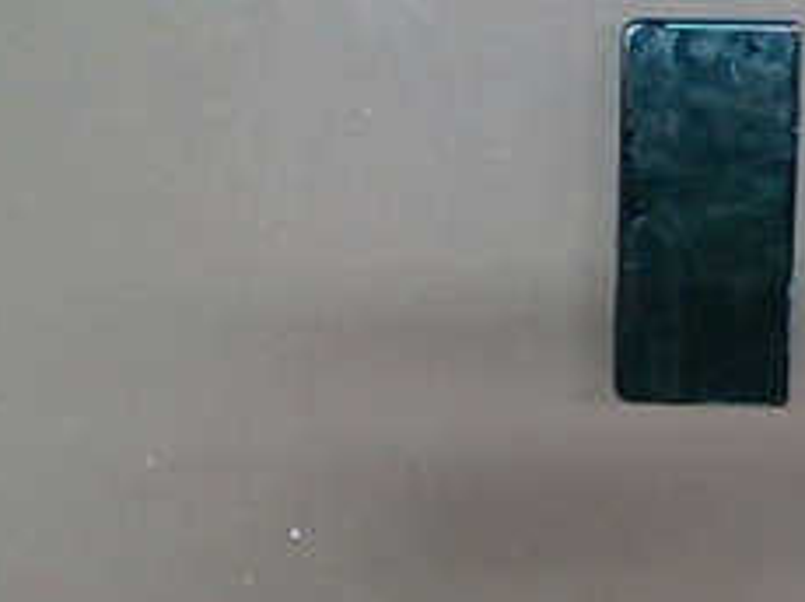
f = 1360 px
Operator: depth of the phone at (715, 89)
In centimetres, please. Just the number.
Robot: 54.5
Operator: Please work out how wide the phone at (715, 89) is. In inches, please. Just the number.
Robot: 2.7
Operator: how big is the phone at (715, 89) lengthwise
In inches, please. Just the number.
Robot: 6.1
